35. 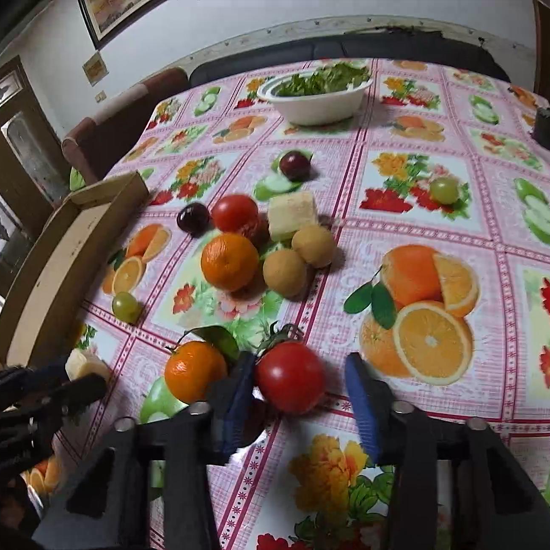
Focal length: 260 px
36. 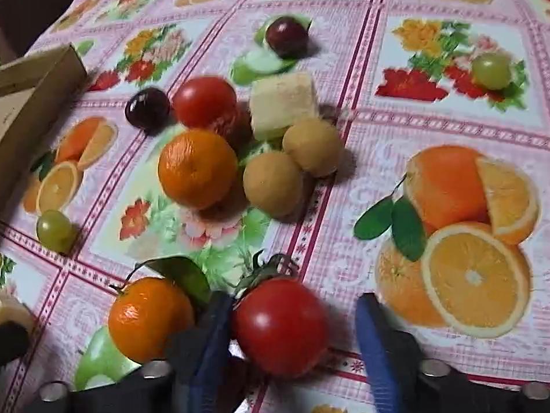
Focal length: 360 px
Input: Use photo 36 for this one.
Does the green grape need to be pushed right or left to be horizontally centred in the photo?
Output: right
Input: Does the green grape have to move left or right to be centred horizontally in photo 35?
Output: right
